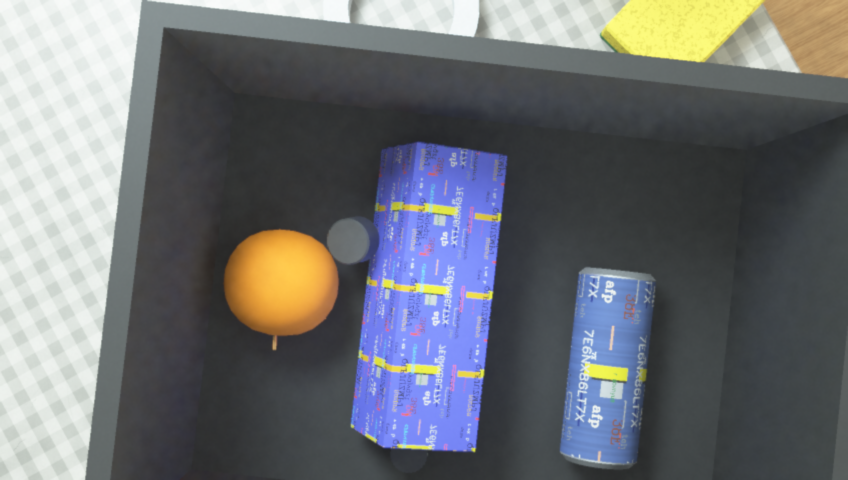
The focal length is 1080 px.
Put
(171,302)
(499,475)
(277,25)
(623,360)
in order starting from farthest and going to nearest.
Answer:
(499,475) → (623,360) → (171,302) → (277,25)

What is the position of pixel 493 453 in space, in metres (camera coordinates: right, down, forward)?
(0.050, 0.154, 0.780)

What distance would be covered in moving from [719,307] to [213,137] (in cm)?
37.8

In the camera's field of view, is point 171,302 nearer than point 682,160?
Yes

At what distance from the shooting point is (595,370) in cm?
73.1

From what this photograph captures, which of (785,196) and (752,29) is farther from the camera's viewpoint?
(752,29)

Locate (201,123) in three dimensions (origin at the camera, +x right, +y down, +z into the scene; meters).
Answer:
(-0.141, -0.074, 0.686)

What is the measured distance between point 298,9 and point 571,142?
0.727 ft

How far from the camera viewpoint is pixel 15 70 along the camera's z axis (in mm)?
789

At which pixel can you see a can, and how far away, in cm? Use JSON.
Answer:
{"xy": [607, 368], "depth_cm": 72.9}

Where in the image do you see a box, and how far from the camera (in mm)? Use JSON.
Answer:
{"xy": [429, 297], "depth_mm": 700}

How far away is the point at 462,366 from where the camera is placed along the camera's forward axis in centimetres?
70.8

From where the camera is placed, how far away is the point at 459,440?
0.709 metres

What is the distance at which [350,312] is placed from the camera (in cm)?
78.2

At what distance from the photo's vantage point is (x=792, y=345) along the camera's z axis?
64.5 cm

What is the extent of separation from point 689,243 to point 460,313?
191 millimetres

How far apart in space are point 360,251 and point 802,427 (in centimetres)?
29.9

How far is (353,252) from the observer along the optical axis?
731 millimetres

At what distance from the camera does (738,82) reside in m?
0.569
